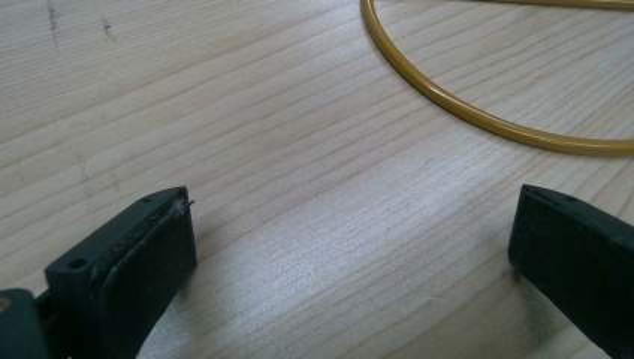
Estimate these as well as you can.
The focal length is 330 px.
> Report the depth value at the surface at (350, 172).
15.0 cm
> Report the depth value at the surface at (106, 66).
17.8 cm
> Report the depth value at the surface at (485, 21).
19.5 cm
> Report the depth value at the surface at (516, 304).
12.6 cm
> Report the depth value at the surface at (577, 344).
9.6 cm
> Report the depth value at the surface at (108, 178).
14.8 cm
